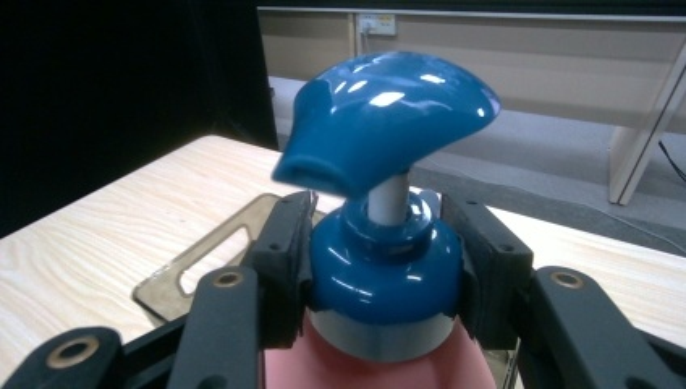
distance camera pixel column 568, row 29
Give it in cm.
Answer: 113.8cm
distance camera pixel column 537, row 303
Give it in cm.
Answer: 6.6cm
distance camera pixel column 486, row 73
Give it in cm.
Answer: 135.4cm
